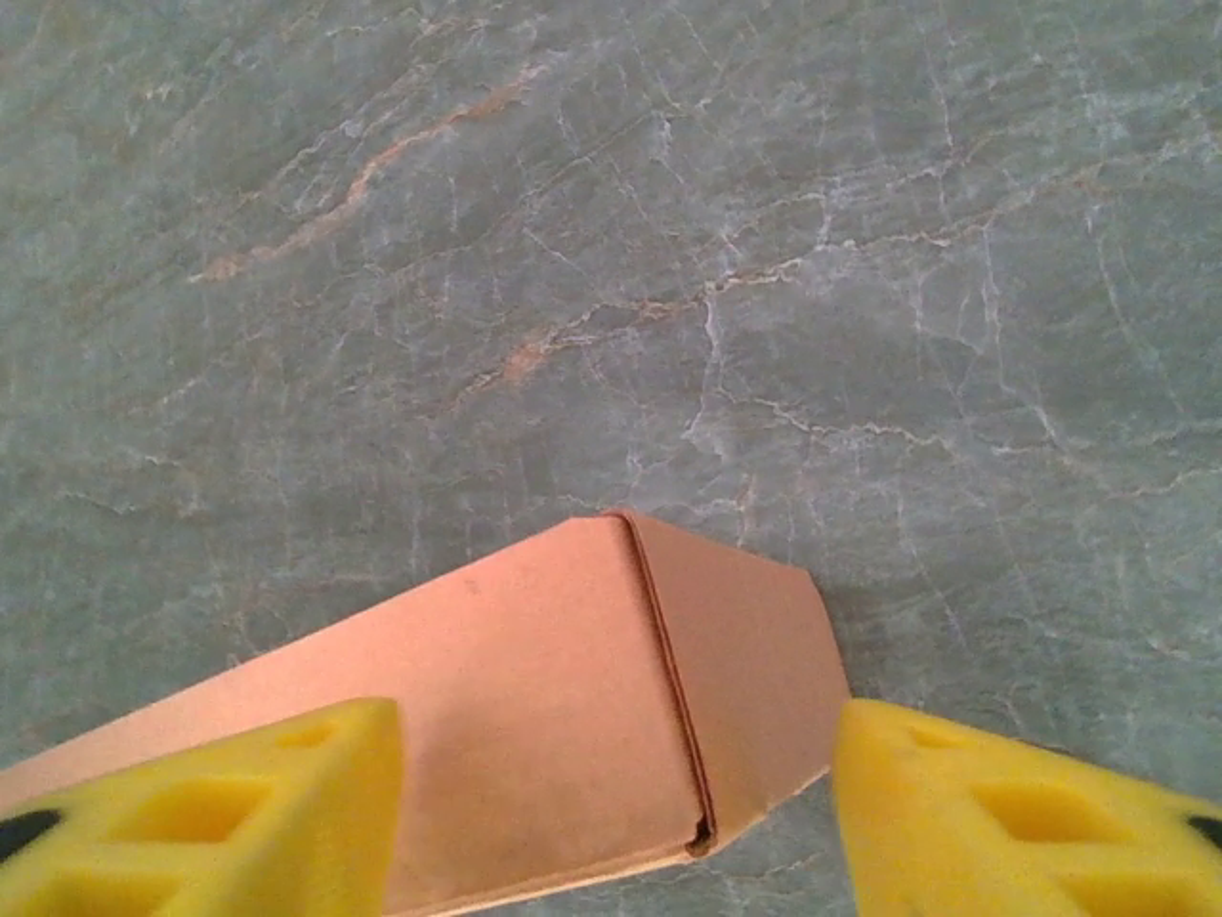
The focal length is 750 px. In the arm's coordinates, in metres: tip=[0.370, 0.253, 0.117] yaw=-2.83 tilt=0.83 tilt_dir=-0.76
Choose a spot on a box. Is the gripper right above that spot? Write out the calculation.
Box: pixel (617, 686)
Spot straight below the gripper: (621, 733)
Gap right in the picture ≈ 0.003 m
Gap up in the picture ≈ 0.006 m
Picture right, in the arm's axes = (cos(yaw), sin(yaw)) = (cos(-2.83), sin(-2.83)) = (-0.952, -0.307)
Picture up, in the arm's axes = (-sin(yaw), cos(yaw)) = (0.307, -0.952)
Move = gap right * picture right + gap up * picture up = 0.003 * (-0.952, -0.307) + 0.006 * (0.307, -0.952) = (-0.001, -0.007) m
Goal = tip + move = (0.370, 0.253) + (-0.001, -0.007) = (0.369, 0.246) m
Length of the move = sqrt((-0.001)^2 + (-0.007)^2) = 0.007 m
Lined up (within 0.02 m)? 0.007 < 0.02, so yes
